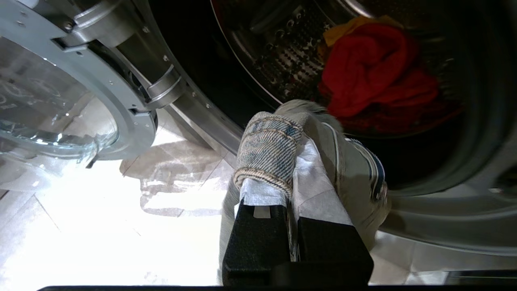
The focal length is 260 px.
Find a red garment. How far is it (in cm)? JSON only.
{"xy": [374, 74], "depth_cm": 54.9}
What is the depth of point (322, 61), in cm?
69.7
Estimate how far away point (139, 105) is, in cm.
46.7
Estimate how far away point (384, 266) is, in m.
0.667
